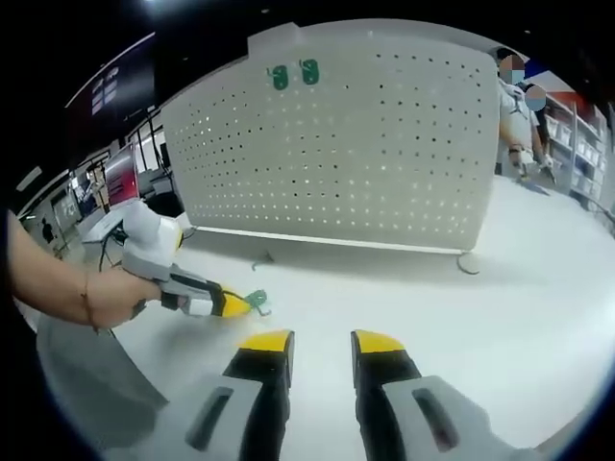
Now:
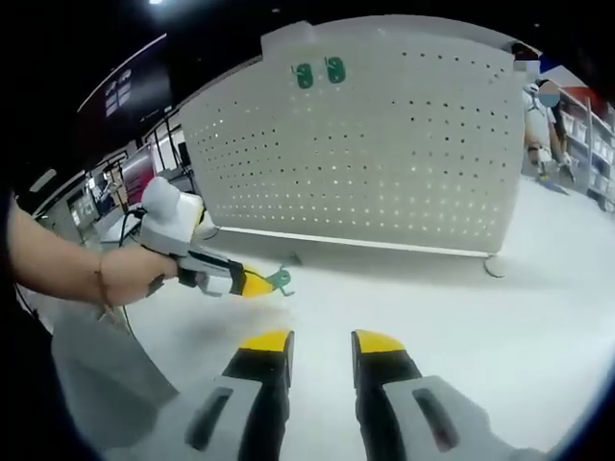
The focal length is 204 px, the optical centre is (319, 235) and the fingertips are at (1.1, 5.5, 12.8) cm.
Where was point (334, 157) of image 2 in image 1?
[307, 157]
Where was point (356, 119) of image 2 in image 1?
[329, 119]
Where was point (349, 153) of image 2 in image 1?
[321, 153]
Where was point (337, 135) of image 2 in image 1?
[310, 136]
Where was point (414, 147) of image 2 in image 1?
[387, 146]
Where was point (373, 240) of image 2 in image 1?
[346, 238]
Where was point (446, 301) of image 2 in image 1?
[418, 297]
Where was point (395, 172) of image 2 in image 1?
[367, 171]
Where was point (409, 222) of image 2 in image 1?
[380, 220]
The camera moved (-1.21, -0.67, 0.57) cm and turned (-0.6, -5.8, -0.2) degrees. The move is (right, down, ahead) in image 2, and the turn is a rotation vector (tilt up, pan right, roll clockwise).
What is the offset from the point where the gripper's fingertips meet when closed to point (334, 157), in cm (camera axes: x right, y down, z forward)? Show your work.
Same point in image 1: (307, 157)
Lens distortion: small
Corrected for the turn = (307, 157) rotated by (0.6, 5.8, 0.2) degrees = (328, 155)
Parallax in x = 328 - 334 = -6 px, too small to triangulate
Depth ≈ 31.3 cm
Right of the camera ≈ 2.5 cm
Down from the camera ≈ -12.6 cm
Offset = (right, down, depth) - fingertips = (2.5, -12.6, 31.3) - (1.1, 5.5, 12.8) = (1.4, -18.1, 18.5) cm
Is that point where the fingertips would close? no
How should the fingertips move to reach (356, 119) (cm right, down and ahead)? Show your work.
Same point in image 1: (329, 119)
Lens distortion: too large to triangulate
Depth ≈ 26.4 cm
Right of the camera ≈ 5.5 cm
Down from the camera ≈ -17.2 cm
Offset = (right, down, depth) - fingertips = (5.5, -17.2, 26.4) - (1.1, 5.5, 12.8) = (4.4, -22.7, 13.6) cm
Is that point where the fingertips would close? no
